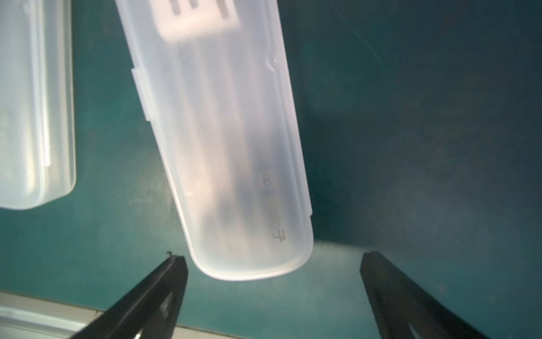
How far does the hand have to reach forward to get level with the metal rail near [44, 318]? approx. 0.9 inches
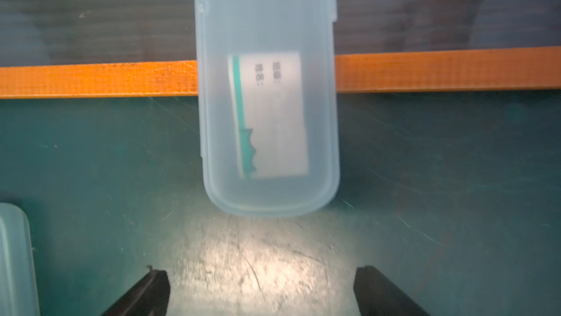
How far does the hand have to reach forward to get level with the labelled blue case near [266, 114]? approx. 2.2 inches
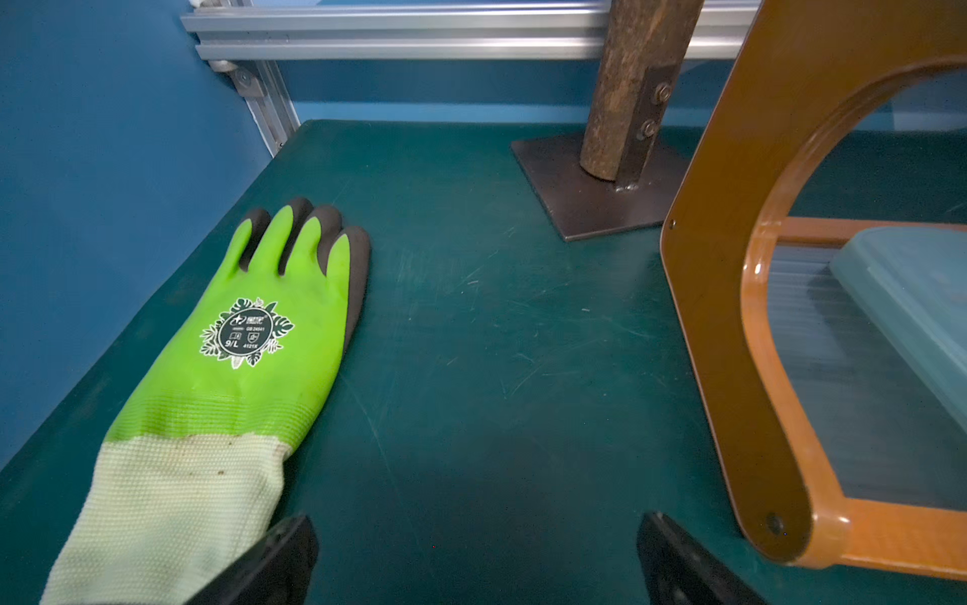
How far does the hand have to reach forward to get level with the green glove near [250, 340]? approx. 3.9 inches
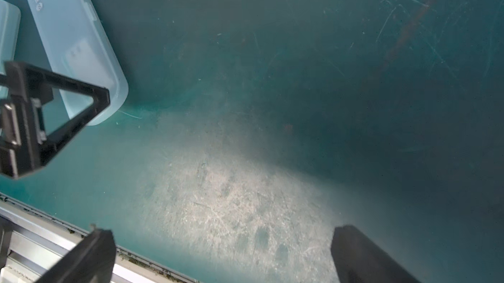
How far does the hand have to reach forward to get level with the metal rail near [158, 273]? approx. 3.3 inches
